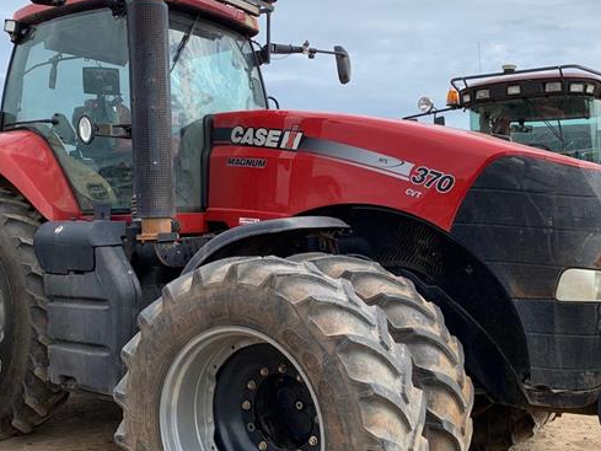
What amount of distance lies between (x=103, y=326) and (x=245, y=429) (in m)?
1.03

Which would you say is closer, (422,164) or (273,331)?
(273,331)

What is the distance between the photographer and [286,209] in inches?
149

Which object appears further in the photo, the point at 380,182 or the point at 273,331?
the point at 380,182

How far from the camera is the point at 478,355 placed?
132 inches

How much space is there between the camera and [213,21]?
4426 millimetres

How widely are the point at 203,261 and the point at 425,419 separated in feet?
4.00

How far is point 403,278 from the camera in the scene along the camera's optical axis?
327 centimetres

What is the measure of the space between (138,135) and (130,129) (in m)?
0.27

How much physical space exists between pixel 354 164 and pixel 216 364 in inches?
44.9

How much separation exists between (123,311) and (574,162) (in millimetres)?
2179

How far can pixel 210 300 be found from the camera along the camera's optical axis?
288 cm

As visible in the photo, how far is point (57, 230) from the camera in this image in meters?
3.99

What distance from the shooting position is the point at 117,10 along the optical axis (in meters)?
3.96

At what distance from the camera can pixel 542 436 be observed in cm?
477

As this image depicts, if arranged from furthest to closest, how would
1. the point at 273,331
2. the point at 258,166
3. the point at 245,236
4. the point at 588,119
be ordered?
the point at 588,119 → the point at 258,166 → the point at 245,236 → the point at 273,331

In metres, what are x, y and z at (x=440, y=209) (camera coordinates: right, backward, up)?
(0.60, -3.32, 0.07)

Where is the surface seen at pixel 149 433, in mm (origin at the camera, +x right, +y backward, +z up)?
(-599, -2983, -823)

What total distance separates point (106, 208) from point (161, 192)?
576 mm

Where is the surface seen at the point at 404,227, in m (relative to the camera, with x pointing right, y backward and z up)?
(0.48, -3.54, -0.01)

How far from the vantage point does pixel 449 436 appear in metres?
2.75

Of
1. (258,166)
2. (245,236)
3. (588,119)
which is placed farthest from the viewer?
(588,119)
